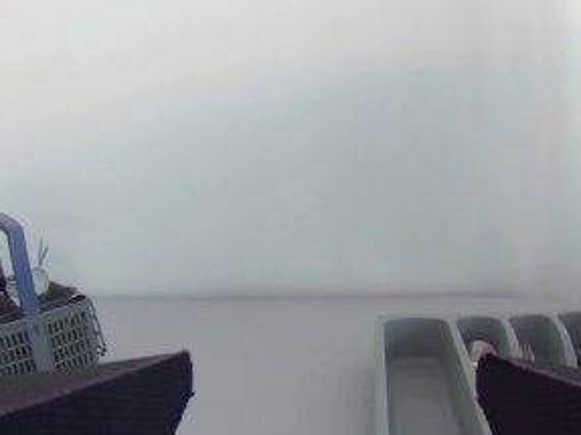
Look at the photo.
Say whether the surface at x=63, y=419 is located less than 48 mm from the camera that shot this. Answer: No.
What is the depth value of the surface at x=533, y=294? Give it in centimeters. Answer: About 77 cm.
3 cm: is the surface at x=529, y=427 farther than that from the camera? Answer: Yes.
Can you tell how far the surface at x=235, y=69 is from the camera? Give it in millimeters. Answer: About 781 mm.
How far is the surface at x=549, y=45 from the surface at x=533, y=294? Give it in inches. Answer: About 18 in.
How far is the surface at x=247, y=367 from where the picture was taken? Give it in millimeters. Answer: About 542 mm.
